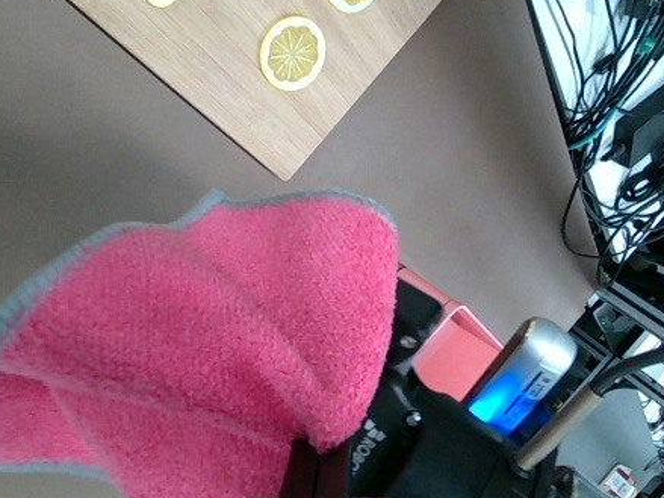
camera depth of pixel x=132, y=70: 16.5 inches
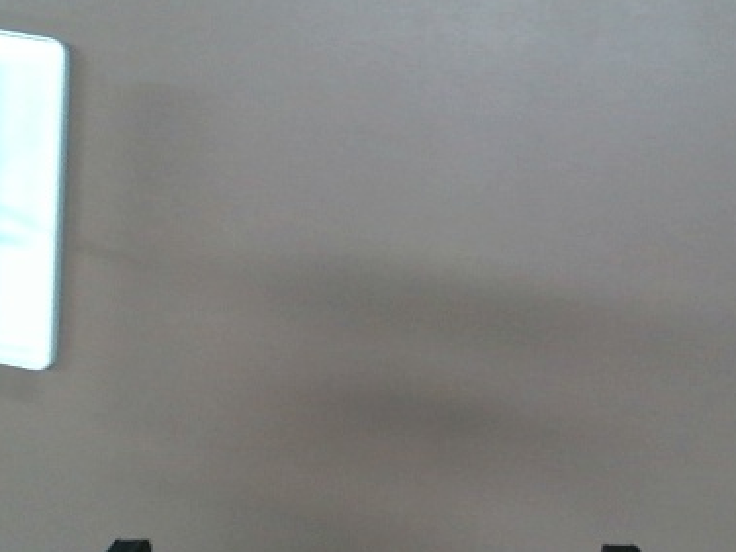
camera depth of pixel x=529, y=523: 21.4 inches
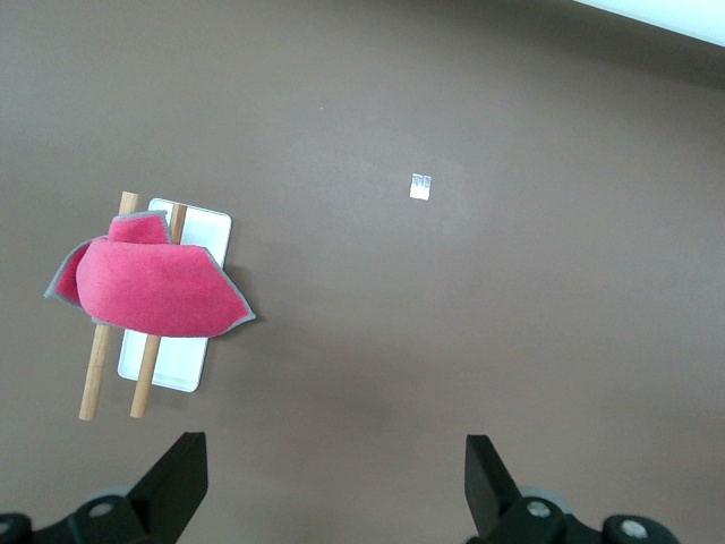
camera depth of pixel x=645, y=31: 22.0 inches
